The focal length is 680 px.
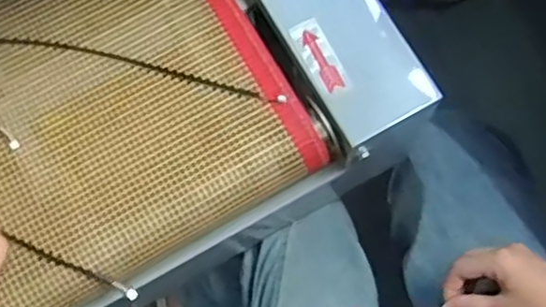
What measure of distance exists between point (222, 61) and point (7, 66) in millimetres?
179

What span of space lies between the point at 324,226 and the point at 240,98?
0.19m

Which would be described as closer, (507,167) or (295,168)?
(295,168)

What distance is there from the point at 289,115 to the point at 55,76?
0.650 ft

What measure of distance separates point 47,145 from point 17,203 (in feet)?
0.17

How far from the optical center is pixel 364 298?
0.65 metres

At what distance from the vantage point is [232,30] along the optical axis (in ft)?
1.86

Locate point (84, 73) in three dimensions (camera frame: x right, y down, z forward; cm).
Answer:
(-15.6, -6.6, 56.7)

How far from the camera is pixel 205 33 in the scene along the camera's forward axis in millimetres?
570

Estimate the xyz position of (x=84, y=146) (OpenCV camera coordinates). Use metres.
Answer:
(-0.152, -0.006, 0.552)

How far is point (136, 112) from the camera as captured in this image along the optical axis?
21.92 inches

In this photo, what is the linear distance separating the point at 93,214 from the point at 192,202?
7.8cm

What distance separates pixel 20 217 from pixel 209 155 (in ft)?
0.50

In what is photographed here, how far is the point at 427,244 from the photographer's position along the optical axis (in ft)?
2.15

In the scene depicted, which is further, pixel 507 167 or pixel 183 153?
pixel 507 167

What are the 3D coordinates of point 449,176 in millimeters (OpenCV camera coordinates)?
(173, 22, 664)

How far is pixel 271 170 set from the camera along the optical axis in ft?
1.79

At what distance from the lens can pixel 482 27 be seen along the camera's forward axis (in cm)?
119.3

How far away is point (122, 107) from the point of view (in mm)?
558

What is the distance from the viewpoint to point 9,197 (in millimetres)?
535
